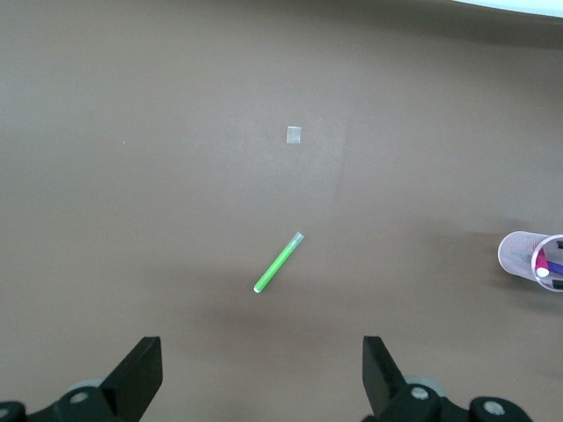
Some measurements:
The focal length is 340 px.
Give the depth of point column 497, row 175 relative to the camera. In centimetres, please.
Somewhere near 60.9 centimetres.
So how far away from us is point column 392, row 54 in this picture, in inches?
23.4 inches, roughly.
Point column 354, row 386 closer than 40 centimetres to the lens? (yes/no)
No
